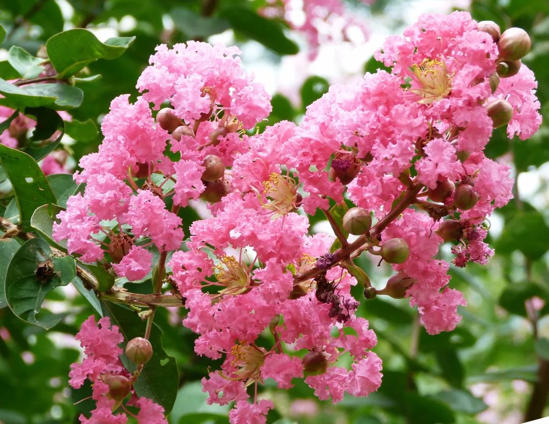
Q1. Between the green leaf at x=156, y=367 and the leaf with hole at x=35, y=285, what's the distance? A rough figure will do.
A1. 5 centimetres

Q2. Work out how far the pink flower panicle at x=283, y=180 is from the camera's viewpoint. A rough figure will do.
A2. 30 centimetres

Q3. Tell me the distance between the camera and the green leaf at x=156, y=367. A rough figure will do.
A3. 32 centimetres

